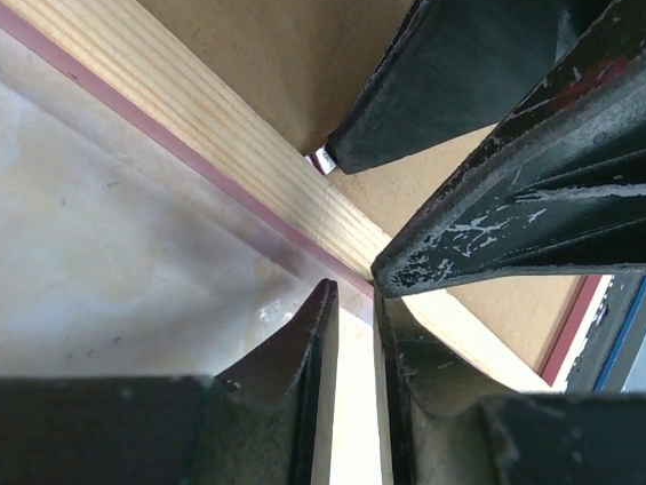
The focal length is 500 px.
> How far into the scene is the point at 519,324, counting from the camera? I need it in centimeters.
Estimated at 24.7 cm.
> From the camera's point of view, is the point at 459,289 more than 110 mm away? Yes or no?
yes
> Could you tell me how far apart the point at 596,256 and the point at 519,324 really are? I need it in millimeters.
Around 156 mm.
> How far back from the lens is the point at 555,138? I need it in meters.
Estimated at 0.076 m.
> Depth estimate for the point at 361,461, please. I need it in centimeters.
20.1 cm, roughly.
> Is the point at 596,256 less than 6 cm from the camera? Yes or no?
no
